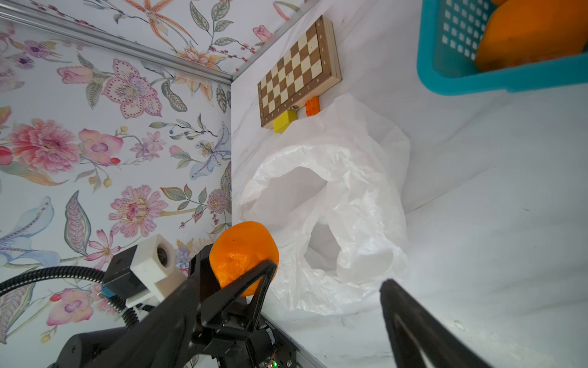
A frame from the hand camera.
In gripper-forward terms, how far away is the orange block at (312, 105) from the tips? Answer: 385 millimetres
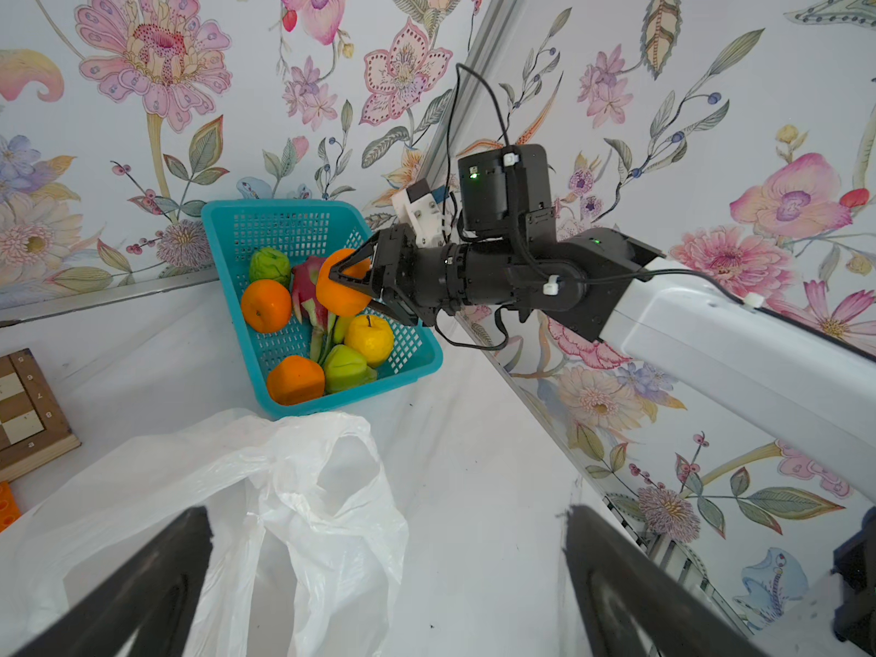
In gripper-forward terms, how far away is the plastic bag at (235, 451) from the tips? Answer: 152 millimetres
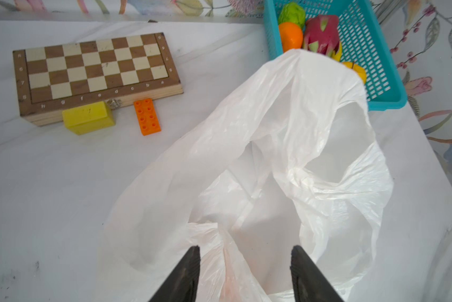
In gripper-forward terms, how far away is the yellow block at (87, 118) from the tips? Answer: 225 millimetres
